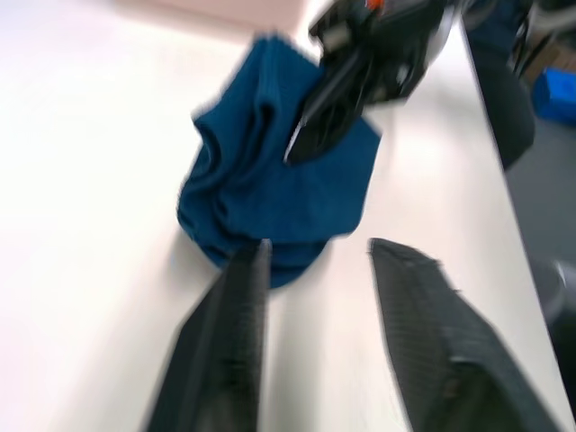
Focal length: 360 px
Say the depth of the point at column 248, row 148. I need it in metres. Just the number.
0.144
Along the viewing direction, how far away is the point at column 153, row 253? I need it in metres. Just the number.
0.206
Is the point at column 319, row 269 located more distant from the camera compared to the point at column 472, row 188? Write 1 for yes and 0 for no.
0
